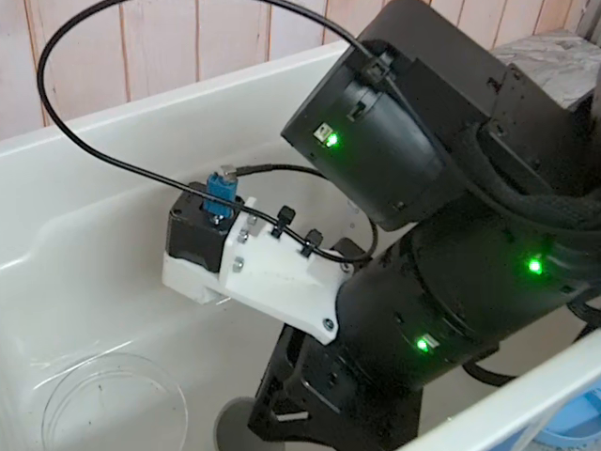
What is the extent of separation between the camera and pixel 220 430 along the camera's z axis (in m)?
0.383

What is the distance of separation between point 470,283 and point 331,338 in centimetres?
7.2

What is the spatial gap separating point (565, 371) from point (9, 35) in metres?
0.416

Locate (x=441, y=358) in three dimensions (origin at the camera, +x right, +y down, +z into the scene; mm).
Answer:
(56, 52, 286)

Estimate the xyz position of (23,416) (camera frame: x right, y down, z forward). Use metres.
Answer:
(-0.181, 0.115, 0.387)

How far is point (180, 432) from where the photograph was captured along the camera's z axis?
40.1 cm

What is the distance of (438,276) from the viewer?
0.269 metres

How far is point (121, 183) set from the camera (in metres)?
0.364

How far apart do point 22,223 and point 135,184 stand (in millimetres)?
70

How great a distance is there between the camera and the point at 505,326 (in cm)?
26.9

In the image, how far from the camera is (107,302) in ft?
1.336

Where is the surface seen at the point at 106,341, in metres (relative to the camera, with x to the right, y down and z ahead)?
(-0.137, 0.075, 0.424)

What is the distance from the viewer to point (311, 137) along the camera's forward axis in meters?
0.245

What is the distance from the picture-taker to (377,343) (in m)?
0.293

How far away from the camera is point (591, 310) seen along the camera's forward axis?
0.264 m

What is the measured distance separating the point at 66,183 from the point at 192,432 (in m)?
0.170
